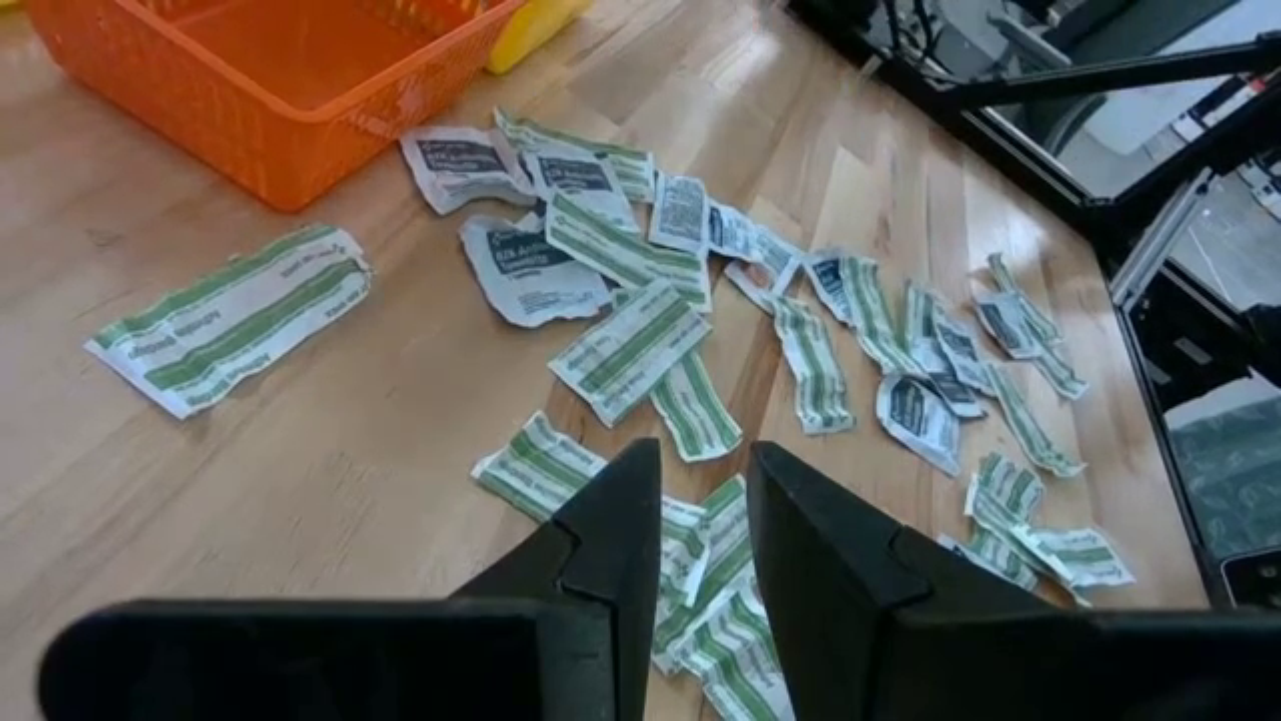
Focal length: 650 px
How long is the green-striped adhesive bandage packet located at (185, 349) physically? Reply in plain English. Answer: A ruler laid along the green-striped adhesive bandage packet located at (185, 349) would read about 81 mm.
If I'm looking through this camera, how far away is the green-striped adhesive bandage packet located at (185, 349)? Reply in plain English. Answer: The distance from the camera to the green-striped adhesive bandage packet located at (185, 349) is 192 mm.
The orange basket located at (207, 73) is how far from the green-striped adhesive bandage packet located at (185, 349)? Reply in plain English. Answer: Straight-line distance, the green-striped adhesive bandage packet located at (185, 349) to the orange basket located at (207, 73): 80 mm.
